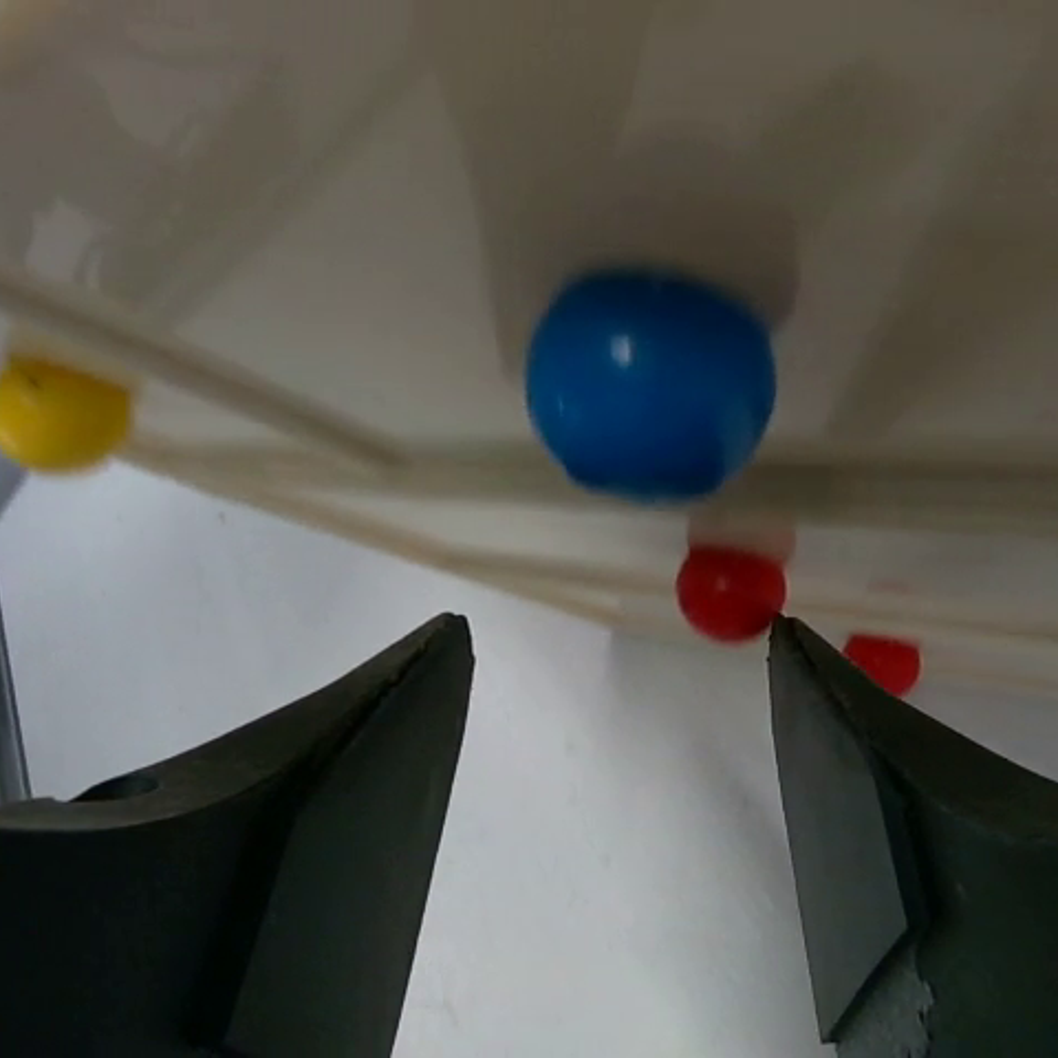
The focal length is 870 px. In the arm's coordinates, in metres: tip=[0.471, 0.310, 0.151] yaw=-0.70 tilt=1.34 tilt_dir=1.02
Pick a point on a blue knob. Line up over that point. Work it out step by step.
Blue knob: at (651, 373)
Spot straight below the gripper: (868, 753)
Error right in the image ~ 0.054 m, after correcting for the viewing angle (in raw pixels, the point is left of the landing spot)
Error up in the image ~ -0.008 m, after correcting for the viewing angle (in raw pixels, the point is above the landing spot)
Image right, in the arm's axes = (cos(yaw), sin(yaw)) = (cos(-0.70), sin(-0.70)) = (0.765, -0.644)
Image up, in the arm's axes = (-sin(yaw), cos(yaw)) = (0.644, 0.765)
Move = error right * image right + error up * image up = 0.054 * (0.765, -0.644) + (-0.008) * (0.644, 0.765) = (0.036, -0.041) m
Goal = tip + move = (0.471, 0.310) + (0.036, -0.041) = (0.507, 0.269) m
Distance to move = sqrt(0.036**2 + (-0.041)**2) = 0.055 m
Already lined up (within 0.02 m)? 0.055 >= 0.02, so no
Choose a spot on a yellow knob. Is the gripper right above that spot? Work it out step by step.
Yellow knob: at (54, 417)
Spot straight below the gripper: (868, 753)
Error right in the image ~ -0.047 m
Error up in the image ~ 0.020 m
Image right, in the arm's axes = (cos(yaw), sin(yaw)) = (cos(-0.70), sin(-0.70)) = (0.765, -0.644)
Image up, in the arm's axes = (-sin(yaw), cos(yaw)) = (0.644, 0.765)
Move = error right * image right + error up * image up = -0.047 * (0.765, -0.644) + 0.020 * (0.644, 0.765) = (-0.023, 0.046) m
Goal = tip + move = (0.471, 0.310) + (-0.023, 0.046) = (0.448, 0.356) m
Distance to move = sqrt((-0.023)**2 + 0.046**2) = 0.051 m
Lined up (within 0.02 m)? 0.051 >= 0.02, so no
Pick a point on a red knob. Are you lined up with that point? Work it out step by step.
Red knob: at (730, 589)
Spot straight below the gripper: (868, 753)
Error right in the image ~ 0.021 m, after correcting for the viewing angle (in raw pixels, the point is left of the landing spot)
Error up in the image ~ 0.006 m
Image right, in the arm's axes = (cos(yaw), sin(yaw)) = (cos(-0.70), sin(-0.70)) = (0.765, -0.644)
Image up, in the arm's axes = (-sin(yaw), cos(yaw)) = (0.644, 0.765)
Move = error right * image right + error up * image up = 0.021 * (0.765, -0.644) + 0.006 * (0.644, 0.765) = (0.020, -0.009) m
Goal = tip + move = (0.471, 0.310) + (0.020, -0.009) = (0.491, 0.301) m
Distance to move = sqrt(0.020**2 + (-0.009)**2) = 0.022 m
Lined up (within 0.02 m)? 0.022 >= 0.02, so no
